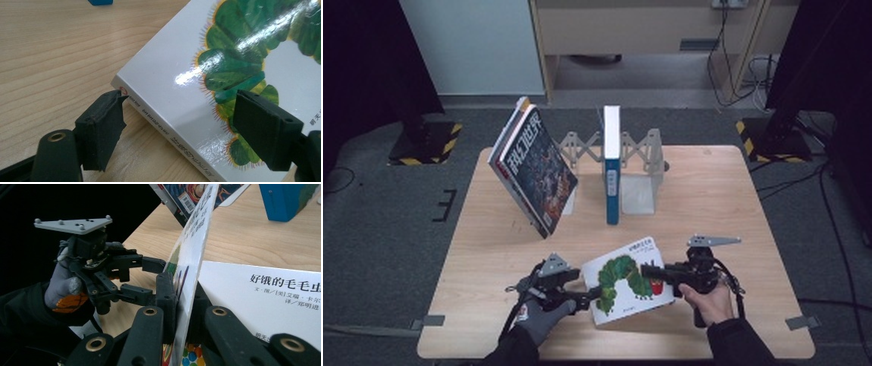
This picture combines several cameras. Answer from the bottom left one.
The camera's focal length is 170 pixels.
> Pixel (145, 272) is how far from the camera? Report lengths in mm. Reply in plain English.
Looking through the camera, pixel (145, 272) is about 355 millimeters away.
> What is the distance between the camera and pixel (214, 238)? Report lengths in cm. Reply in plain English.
Along the camera's viewing axis, pixel (214, 238) is 29 centimeters out.
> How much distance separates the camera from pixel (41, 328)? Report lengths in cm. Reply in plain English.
Pixel (41, 328) lies at roughly 28 centimeters from the camera.
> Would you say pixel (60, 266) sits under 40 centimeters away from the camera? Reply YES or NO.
YES
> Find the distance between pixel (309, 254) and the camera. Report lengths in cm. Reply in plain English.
The depth of pixel (309, 254) is 18 centimeters.
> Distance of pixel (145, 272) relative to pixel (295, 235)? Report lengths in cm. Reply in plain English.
Between pixel (295, 235) and pixel (145, 272), the distance is 26 centimeters.
